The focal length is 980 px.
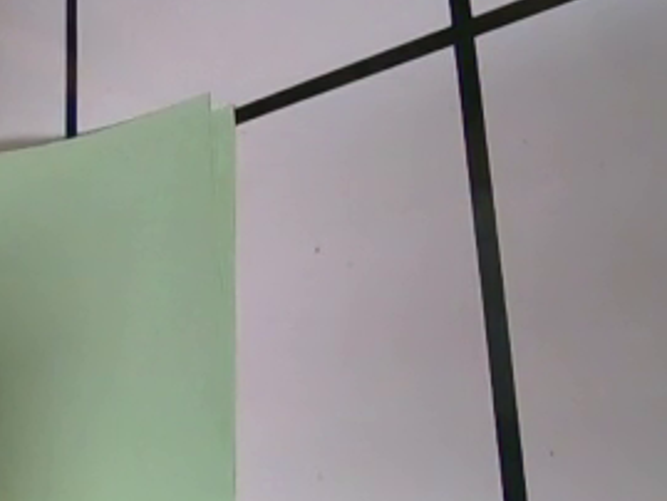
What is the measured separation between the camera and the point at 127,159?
0.739ft

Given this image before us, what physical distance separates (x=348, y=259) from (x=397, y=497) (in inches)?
1.79

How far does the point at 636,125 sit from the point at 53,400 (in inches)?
5.29

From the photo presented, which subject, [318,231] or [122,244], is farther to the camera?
[122,244]

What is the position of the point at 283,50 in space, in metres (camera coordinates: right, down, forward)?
(-0.011, -0.041, 0.209)

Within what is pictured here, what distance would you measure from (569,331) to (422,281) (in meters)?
0.028

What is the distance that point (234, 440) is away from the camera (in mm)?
191

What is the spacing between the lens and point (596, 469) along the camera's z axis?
157 millimetres

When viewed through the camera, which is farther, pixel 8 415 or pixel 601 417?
pixel 8 415

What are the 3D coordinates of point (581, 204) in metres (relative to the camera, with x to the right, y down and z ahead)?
(0.040, -0.007, 0.169)

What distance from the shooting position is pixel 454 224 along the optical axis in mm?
180

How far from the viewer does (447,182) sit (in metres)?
0.182

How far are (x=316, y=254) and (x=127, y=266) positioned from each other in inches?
1.94

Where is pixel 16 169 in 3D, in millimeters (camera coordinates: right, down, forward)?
(-81, -21, 245)

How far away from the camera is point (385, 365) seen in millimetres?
179

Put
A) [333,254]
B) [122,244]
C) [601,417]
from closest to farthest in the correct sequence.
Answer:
1. [601,417]
2. [333,254]
3. [122,244]

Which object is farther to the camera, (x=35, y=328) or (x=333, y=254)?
(x=35, y=328)

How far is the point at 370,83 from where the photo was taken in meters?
0.196

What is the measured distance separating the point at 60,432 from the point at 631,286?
0.125 meters

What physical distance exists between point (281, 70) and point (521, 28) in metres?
0.050

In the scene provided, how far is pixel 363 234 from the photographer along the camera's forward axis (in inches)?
7.43

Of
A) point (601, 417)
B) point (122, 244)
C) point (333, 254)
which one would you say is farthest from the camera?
point (122, 244)

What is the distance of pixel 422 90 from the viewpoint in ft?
0.624
